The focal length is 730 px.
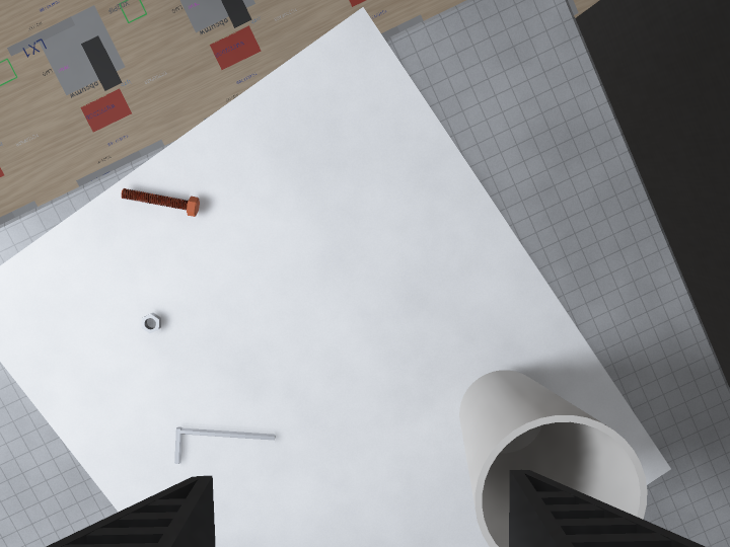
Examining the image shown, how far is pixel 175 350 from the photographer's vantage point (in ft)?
1.348

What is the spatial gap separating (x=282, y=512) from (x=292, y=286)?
13.3cm

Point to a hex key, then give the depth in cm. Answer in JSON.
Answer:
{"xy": [214, 434], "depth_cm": 41.4}

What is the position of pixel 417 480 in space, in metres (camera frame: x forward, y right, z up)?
(0.423, 0.030, -0.121)

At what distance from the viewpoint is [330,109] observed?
1.300 ft

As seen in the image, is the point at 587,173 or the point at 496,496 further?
the point at 587,173

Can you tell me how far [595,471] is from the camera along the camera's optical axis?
0.348m

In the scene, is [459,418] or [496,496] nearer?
[496,496]

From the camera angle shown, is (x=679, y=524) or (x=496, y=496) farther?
(x=679, y=524)

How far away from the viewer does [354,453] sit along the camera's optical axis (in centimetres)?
42.0

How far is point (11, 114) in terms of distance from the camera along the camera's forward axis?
1.177m

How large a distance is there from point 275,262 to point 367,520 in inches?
6.30

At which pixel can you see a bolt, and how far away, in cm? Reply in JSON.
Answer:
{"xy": [163, 201], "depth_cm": 39.3}

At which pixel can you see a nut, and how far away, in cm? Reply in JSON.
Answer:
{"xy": [147, 327], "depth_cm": 40.5}

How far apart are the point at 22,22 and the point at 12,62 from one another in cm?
6.4

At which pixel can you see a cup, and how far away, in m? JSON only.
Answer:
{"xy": [540, 449], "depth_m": 0.405}

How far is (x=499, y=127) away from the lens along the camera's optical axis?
1.313ft

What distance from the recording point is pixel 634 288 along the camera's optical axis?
16.26 inches

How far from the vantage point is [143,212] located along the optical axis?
15.78 inches

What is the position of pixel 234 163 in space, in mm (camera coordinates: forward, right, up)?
(399, -71, 60)

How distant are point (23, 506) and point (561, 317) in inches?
12.90
